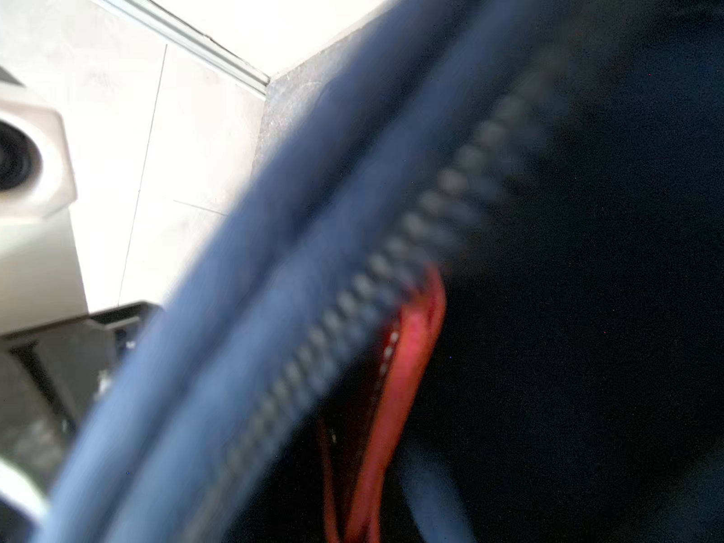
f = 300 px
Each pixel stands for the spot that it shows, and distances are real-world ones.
Judging from the image, how far is pixel column 279, row 74 from pixel column 173, row 245? A rough figure will do.
About 396 millimetres.
What distance separates pixel column 173, row 245 from the camera? A rough figure will do.
Estimated at 630 millimetres.
How far away from the viewer does pixel column 53, row 50 sit? A rough figure will do.
472 millimetres from the camera.
What's the z-distance of pixel column 92, row 224 from the camera? A rough figure will do.
About 548 millimetres.
What is the depth value of pixel column 279, row 74? A rough figure will do.
The depth is 614 millimetres.
Looking at this photo, would you say pixel column 32, row 168 is nearer to the camera than pixel column 31, row 70? (yes/no)
yes
In three-dimensional space, how far apart are pixel column 270, row 137 and pixel column 53, row 50? A rough figure will do.
Around 349 millimetres.
